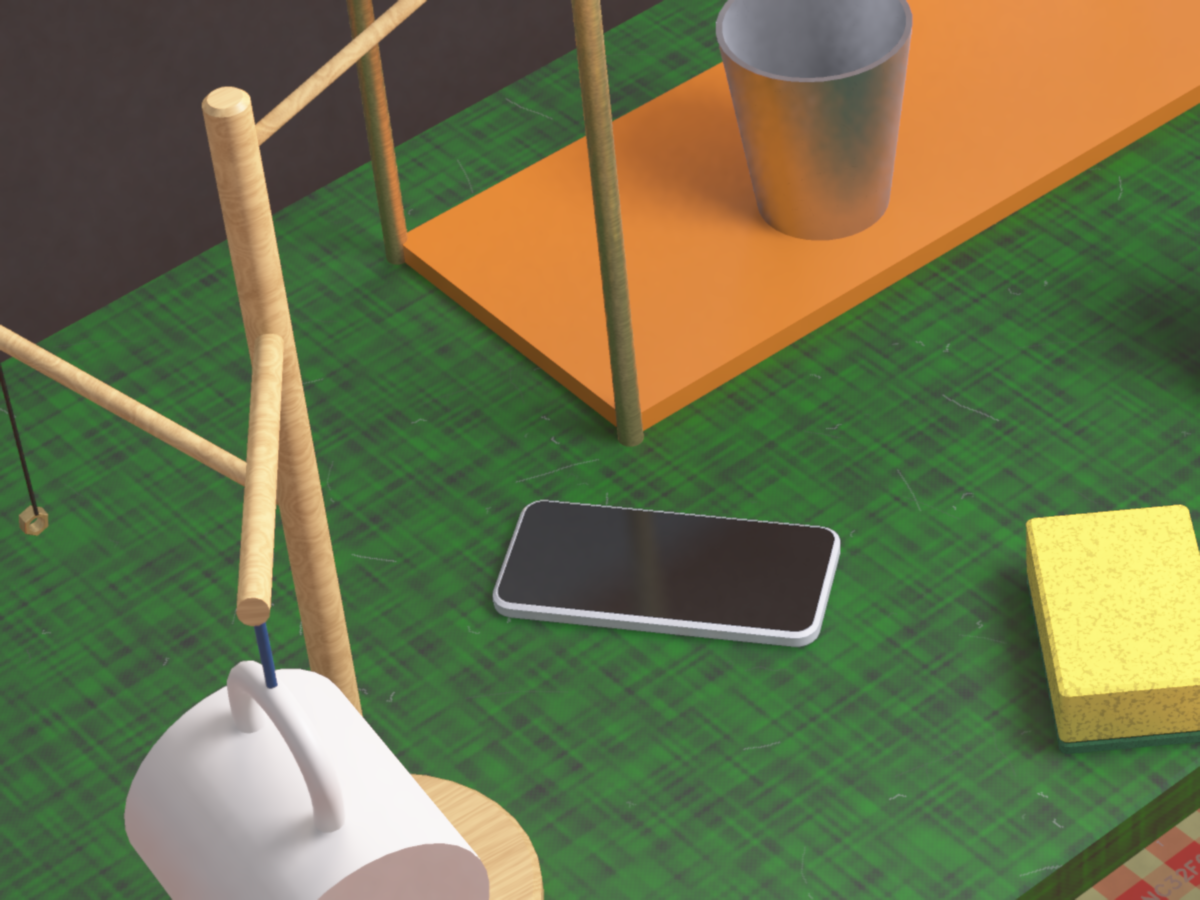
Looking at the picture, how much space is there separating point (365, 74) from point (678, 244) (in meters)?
0.170

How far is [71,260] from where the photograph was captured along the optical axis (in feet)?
7.156

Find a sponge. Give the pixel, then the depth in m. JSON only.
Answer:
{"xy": [1118, 626], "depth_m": 1.465}

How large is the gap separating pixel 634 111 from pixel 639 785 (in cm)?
44.2

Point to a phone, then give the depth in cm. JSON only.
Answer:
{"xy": [668, 573], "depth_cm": 155.0}

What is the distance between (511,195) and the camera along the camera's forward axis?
1.751 metres

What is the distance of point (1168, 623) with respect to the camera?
1464 mm

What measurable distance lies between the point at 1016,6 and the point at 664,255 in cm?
25.6

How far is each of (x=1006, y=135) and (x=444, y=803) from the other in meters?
0.493

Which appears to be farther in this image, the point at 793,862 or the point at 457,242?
the point at 457,242

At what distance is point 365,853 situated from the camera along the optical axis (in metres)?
1.105

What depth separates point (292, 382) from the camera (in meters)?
1.239

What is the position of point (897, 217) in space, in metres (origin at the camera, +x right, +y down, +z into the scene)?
(0.141, -0.110, 1.714)

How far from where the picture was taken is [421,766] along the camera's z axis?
1.489 meters

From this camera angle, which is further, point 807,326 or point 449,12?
point 449,12

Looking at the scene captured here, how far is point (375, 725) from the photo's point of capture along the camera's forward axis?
1509mm

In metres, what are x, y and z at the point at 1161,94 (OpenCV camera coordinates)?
(0.274, -0.173, 1.768)

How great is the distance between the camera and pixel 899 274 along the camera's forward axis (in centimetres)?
169.4

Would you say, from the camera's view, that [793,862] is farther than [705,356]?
No
